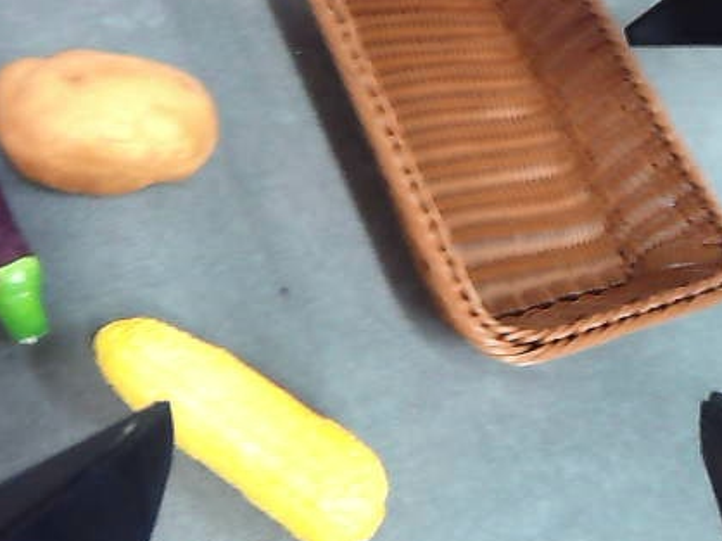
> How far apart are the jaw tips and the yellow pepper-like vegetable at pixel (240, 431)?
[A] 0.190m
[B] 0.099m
A
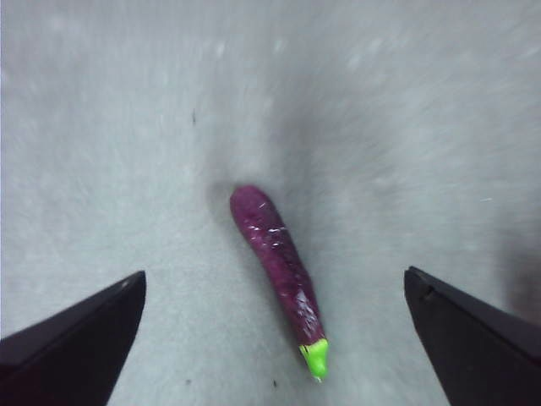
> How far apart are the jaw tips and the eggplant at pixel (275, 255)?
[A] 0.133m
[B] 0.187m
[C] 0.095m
B
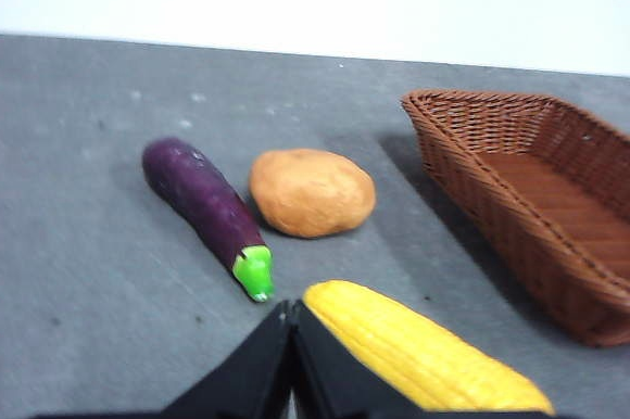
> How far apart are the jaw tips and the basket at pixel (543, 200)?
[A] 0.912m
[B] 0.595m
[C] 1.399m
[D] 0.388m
D
